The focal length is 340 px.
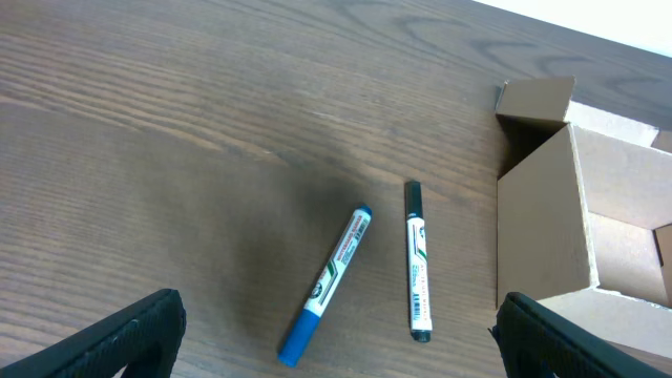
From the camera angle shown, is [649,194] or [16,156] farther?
[649,194]

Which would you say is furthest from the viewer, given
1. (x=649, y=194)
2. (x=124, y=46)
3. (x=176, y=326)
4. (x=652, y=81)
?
(x=652, y=81)

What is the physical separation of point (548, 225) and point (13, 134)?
443 mm

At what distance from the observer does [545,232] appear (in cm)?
25.8

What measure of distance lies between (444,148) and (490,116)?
3.39 inches

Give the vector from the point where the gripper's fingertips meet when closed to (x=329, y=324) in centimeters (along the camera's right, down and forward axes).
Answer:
(-0.6, 7.1, 16.9)

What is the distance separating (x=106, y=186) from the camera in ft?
0.922

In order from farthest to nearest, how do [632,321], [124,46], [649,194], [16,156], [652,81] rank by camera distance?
[652,81] > [124,46] > [649,194] > [16,156] > [632,321]

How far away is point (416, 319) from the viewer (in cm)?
26.4

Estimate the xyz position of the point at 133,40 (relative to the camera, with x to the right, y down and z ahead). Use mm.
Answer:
(-216, -158, 356)

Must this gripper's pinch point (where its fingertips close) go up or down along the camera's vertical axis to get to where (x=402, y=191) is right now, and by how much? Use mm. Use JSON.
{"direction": "up", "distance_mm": 32}

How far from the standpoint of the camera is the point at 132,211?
27.5 cm

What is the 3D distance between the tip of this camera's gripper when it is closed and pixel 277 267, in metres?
0.190

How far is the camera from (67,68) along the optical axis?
32.6 centimetres

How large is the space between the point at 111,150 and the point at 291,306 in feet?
0.678

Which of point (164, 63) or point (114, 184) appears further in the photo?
point (164, 63)

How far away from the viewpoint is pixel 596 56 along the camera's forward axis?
0.498 metres

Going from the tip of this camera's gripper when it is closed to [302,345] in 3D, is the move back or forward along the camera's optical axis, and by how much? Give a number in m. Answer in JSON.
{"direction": "forward", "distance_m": 0.148}

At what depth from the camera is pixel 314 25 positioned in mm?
417

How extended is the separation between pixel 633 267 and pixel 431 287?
0.223 m

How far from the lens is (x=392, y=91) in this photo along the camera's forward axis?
0.389 m

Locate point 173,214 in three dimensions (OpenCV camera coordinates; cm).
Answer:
(-13.6, 2.1, 28.1)

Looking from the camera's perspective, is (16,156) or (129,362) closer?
(129,362)

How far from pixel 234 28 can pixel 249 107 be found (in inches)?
4.57

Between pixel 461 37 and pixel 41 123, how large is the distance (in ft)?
1.578

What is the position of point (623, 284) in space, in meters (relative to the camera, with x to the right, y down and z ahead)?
(0.277, 0.092, 0.328)

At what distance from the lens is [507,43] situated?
472 millimetres
